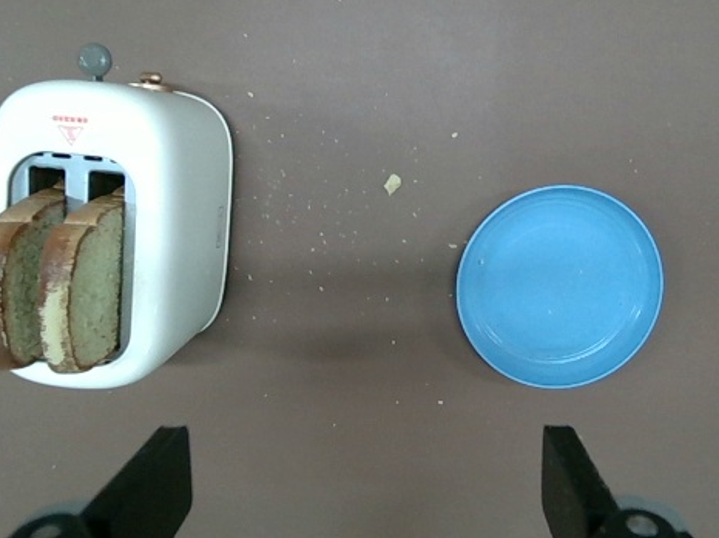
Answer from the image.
Hey, is the toaster within 0.45 m of your fingertips right now?
yes
How much does the wrist need to advance for the fingertips to be even with the blue plate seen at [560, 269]?
approx. 0.418 m
What's the vertical misalignment between the gripper heading and the bread seen at [5, 259], seen in the wrist cam?
up: 0.018 m
how much left or right till im lined up with the bread seen at [5, 259]
left: 0.230 m
lateral delta fingertips to the blue plate
right: 0.160 m
How far in the gripper's pointing direction does the bread seen at [5, 259] lie beyond the fingertips?
approx. 0.192 m
